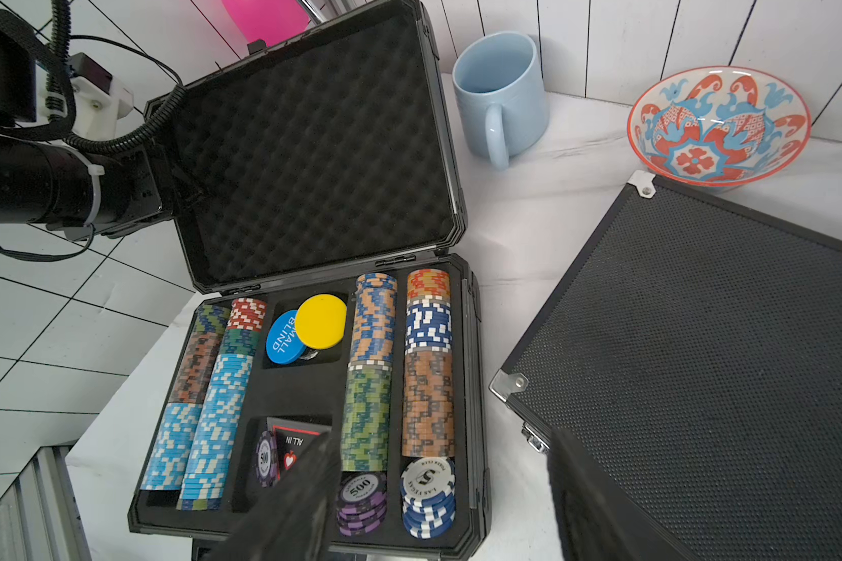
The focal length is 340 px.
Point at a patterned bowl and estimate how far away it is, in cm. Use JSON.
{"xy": [719, 126], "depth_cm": 31.6}
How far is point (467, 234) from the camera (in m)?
0.385
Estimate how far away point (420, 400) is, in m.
0.256
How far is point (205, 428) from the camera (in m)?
0.304
